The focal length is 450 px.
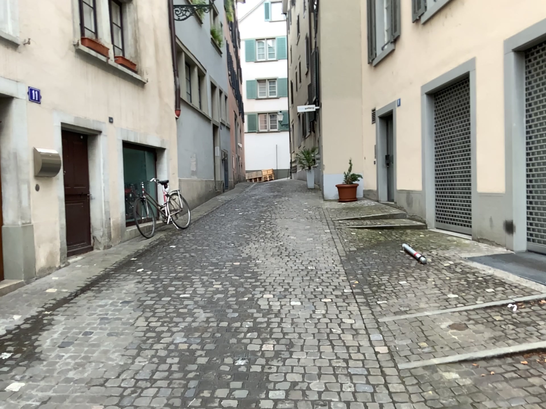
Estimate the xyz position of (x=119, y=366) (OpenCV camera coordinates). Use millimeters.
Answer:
(-985, 1071, 2994)

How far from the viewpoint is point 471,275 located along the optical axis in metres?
4.64

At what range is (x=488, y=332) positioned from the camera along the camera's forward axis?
10.8 ft

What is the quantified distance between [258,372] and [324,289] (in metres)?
1.76

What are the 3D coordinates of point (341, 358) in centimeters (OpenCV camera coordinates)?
(50, 104, 308)

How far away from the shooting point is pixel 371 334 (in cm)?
343

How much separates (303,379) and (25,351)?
1.98 m

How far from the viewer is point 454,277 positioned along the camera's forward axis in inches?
182

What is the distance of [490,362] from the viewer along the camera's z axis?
9.51ft

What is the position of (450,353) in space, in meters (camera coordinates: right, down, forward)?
(1.22, 1.00, 3.03)

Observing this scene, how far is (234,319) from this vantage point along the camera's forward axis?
3.80m

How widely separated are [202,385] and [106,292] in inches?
88.4

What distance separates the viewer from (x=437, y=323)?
3504mm

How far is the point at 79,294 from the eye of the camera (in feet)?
15.0

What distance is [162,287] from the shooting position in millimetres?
4719
